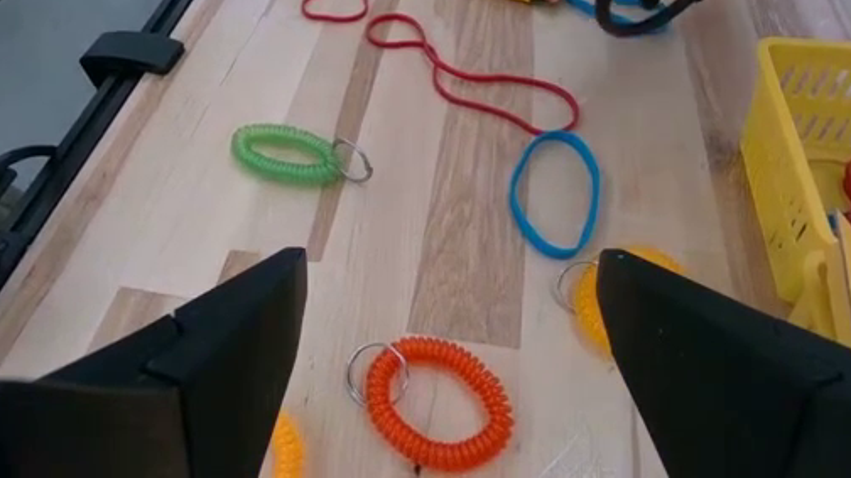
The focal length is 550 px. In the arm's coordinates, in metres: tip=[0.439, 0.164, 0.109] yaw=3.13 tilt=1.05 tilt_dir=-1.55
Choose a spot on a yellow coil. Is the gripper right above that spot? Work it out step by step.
Yellow coil: pixel (581, 303)
Spot straight below the gripper: (448, 434)
Gap right in the picture ≈ 0.057 m
Gap up in the picture ≈ 0.049 m
Picture right, in the arm's axes = (cos(yaw), sin(yaw)) = (cos(3.13), sin(3.13)) = (-1.000, 0.012)
Picture up, in the arm's axes = (-sin(yaw), cos(yaw)) = (-0.012, -1.000)
Move = gap right · picture right + gap up · picture up = 0.057 · (-1.000, 0.012) + 0.049 · (-0.012, -1.000) = (-0.058, -0.048) m
Target = tip + move = (0.439, 0.164) + (-0.058, -0.048) = (0.381, 0.116) m
Distance to move = √((-0.058)² + (-0.048)²) = 0.075 m
Lined up (within 0.02 m)? 0.075 ≥ 0.02, so no
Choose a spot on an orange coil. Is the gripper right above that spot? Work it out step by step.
Orange coil: pixel (446, 357)
Spot straight below the gripper: (448, 434)
Gap right in the picture ≈ 0.002 m
Gap up in the picture ≈ 0.027 m
Picture right, in the arm's axes = (cos(yaw), sin(yaw)) = (cos(3.13), sin(3.13)) = (-1.000, 0.012)
Picture up, in the arm's axes = (-sin(yaw), cos(yaw)) = (-0.012, -1.000)
Move = gap right · picture right + gap up · picture up = 0.002 · (-1.000, 0.012) + 0.027 · (-0.012, -1.000) = (-0.002, -0.027) m
Target = tip + move = (0.439, 0.164) + (-0.002, -0.027) = (0.437, 0.137) m
Distance to move = √((-0.002)² + (-0.027)²) = 0.027 m
Lined up (within 0.02 m)? 0.027 ≥ 0.02, so no
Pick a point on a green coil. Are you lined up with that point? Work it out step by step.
Green coil: pixel (316, 174)
Spot straight below the gripper: (448, 434)
Gap right in the picture ≈ -0.058 m
Gap up in the picture ≈ 0.120 m
Picture right, in the arm's axes = (cos(yaw), sin(yaw)) = (cos(3.13), sin(3.13)) = (-1.000, 0.012)
Picture up, in the arm's axes = (-sin(yaw), cos(yaw)) = (-0.012, -1.000)
Move = gap right · picture right + gap up · picture up = -0.058 · (-1.000, 0.012) + 0.120 · (-0.012, -1.000) = (0.057, -0.121) m
Target = tip + move = (0.439, 0.164) + (0.057, -0.121) = (0.496, 0.043) m
Distance to move = √(0.057² + (-0.121)²) = 0.134 m
Lined up (within 0.02 m)? 0.134 ≥ 0.02, so no
